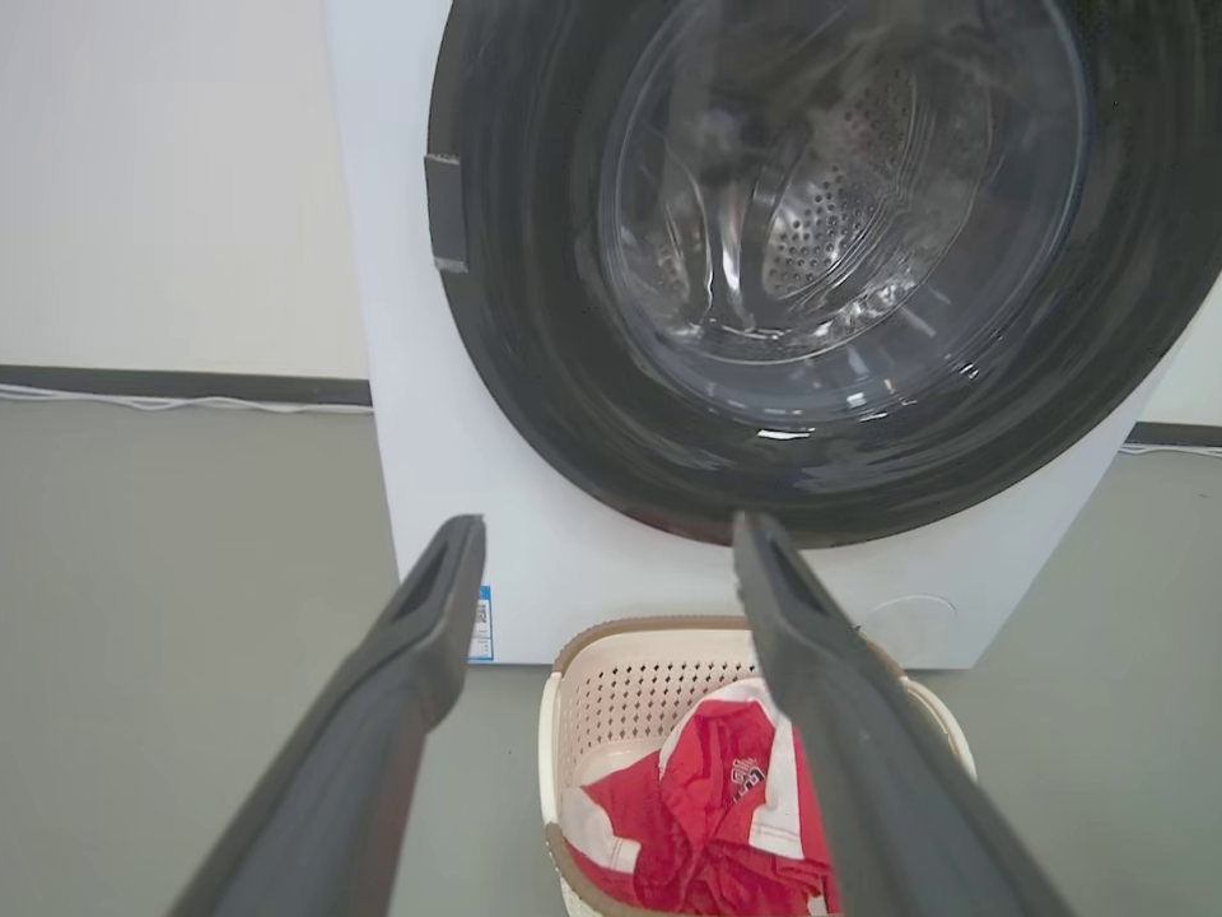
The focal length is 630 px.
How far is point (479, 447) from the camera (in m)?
0.509
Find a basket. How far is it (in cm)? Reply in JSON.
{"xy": [642, 666], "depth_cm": 57.8}
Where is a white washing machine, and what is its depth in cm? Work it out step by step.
Position in the image: (794, 246)
Opposite edges: (367, 333), (1180, 333)
Size in the image = 1180 - 367 = 813 px
True size ≈ 57.1 cm
Distance = focal length · true size / size in the image = 630 · 57.1 / 813 = 44.2 cm
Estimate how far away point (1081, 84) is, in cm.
36.7
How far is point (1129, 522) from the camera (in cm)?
104.6
